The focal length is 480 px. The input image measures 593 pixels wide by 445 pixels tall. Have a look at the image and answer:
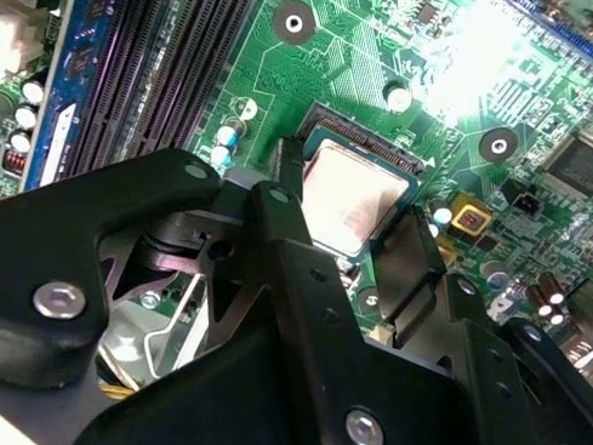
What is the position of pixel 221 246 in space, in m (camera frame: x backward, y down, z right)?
(-0.110, 0.006, -0.017)

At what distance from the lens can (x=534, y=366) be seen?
0.11m

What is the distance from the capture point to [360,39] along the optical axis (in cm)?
13.9

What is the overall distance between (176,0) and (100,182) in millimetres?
69

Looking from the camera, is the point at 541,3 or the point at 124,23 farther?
the point at 124,23

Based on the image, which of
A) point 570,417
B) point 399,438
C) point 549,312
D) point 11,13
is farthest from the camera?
point 549,312

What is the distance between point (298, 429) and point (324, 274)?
3.1cm

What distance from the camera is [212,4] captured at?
0.436 ft

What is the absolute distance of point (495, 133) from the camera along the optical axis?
0.15 meters

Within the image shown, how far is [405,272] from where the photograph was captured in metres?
0.14

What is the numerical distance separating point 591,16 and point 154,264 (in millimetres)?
100

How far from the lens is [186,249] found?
107 millimetres

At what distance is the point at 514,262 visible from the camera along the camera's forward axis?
17.8cm

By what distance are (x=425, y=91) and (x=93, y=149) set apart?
4.14 inches

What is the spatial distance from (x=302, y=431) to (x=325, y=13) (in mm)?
113

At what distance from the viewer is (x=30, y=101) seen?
0.14m

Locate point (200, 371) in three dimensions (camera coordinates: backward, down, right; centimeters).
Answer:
(-6.8, 2.1, -1.3)

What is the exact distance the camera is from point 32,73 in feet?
0.47

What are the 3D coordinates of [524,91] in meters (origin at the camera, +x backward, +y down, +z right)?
(-0.144, -0.040, 0.070)

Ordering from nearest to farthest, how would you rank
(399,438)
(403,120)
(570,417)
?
(399,438) → (570,417) → (403,120)

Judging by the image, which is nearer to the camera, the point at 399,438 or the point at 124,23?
the point at 399,438

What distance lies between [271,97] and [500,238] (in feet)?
0.32

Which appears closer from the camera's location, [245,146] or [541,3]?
[541,3]
